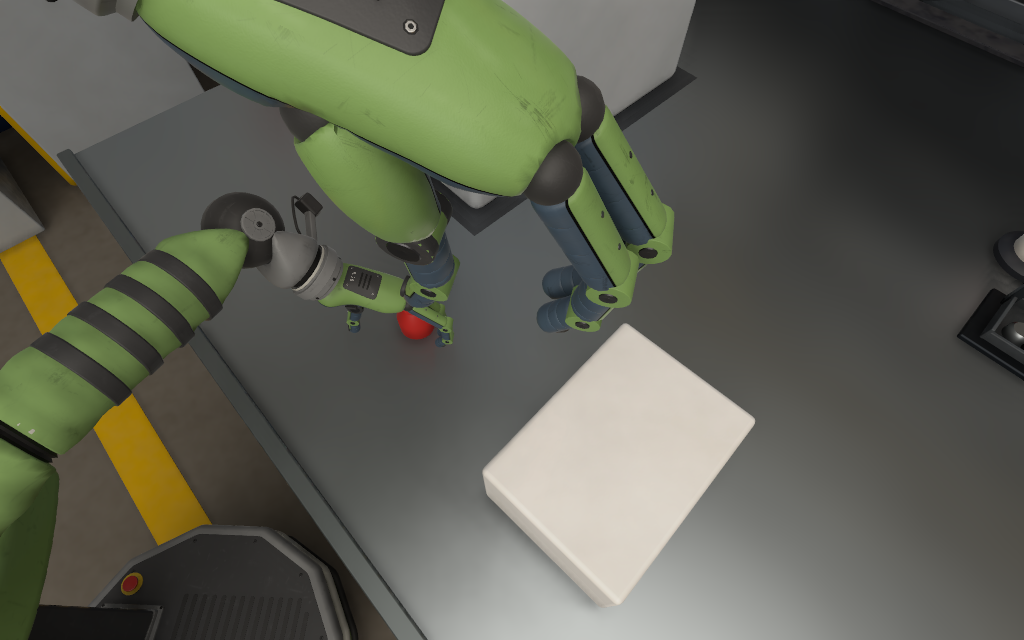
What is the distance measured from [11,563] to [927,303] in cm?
134.5

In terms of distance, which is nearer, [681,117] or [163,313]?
[163,313]

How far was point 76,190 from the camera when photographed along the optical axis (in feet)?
7.227

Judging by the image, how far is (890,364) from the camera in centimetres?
87.3

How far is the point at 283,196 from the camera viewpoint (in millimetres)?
1061

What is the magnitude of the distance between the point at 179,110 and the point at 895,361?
1526 millimetres

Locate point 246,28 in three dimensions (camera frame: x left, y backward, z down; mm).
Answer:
(54, -107, -59)

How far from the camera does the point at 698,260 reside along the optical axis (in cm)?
98.0

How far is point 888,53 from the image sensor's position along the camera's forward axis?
50.96 inches

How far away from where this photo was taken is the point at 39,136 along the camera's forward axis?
1.881 metres

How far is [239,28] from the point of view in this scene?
4.20 inches

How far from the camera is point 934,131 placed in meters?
1.154

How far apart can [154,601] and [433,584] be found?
3.015 ft

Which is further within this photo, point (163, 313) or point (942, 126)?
point (942, 126)

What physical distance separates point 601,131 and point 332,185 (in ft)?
0.237

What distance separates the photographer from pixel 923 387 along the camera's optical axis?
852mm

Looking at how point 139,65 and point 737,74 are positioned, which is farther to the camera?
point 139,65

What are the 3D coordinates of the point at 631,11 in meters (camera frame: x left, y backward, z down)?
(-0.217, -0.954, -0.559)

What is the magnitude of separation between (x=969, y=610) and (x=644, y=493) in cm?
47.6

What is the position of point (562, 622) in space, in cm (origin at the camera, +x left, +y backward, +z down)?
(-6.6, -68.7, 39.5)

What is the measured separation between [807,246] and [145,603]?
1.620 m

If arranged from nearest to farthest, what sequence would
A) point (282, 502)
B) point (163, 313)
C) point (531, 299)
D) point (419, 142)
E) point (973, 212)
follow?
1. point (419, 142)
2. point (163, 313)
3. point (531, 299)
4. point (973, 212)
5. point (282, 502)

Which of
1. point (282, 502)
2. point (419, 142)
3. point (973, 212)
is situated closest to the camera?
point (419, 142)
